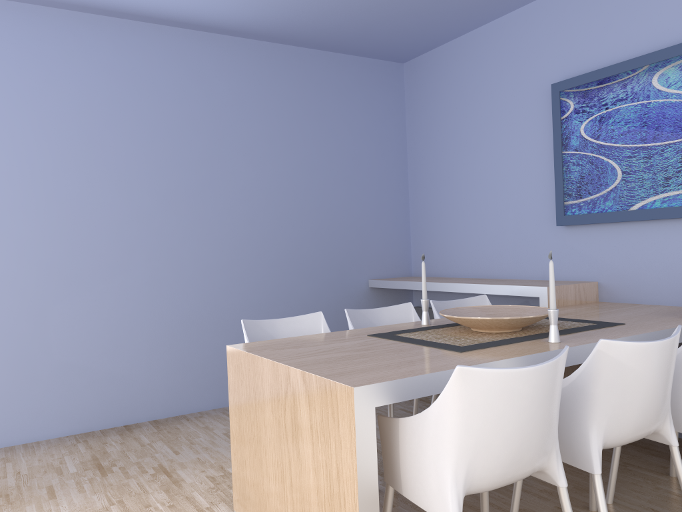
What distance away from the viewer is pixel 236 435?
2434 millimetres

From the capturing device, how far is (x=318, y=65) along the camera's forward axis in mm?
4700

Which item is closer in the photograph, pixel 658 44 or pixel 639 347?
pixel 639 347

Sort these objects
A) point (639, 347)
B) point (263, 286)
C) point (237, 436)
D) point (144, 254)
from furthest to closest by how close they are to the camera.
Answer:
point (263, 286) > point (144, 254) > point (237, 436) > point (639, 347)

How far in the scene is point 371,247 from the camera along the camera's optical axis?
495 centimetres

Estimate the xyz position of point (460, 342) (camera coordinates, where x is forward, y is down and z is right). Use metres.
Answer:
(2.31, 0.34, 0.47)

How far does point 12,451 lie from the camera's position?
3.48 meters

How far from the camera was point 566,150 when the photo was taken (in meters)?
3.68

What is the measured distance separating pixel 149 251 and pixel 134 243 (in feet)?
0.37

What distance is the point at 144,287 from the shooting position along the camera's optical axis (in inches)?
157

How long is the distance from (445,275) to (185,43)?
8.61 ft

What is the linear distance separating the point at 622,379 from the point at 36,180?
3408 millimetres

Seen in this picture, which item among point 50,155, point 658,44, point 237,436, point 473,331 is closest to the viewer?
point 237,436

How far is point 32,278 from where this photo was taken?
11.9 feet

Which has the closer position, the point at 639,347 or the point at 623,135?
the point at 639,347

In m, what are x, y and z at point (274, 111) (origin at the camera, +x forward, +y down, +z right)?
(4.50, -1.10, -0.51)

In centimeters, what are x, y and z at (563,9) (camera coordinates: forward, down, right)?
(374, -156, 141)

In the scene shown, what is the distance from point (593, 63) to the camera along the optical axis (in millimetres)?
3573

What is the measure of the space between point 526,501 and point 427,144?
3.11 meters

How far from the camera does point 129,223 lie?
12.9ft

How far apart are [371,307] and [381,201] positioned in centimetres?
90

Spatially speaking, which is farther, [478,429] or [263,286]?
[263,286]

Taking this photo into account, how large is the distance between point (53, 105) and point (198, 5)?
1.11 metres
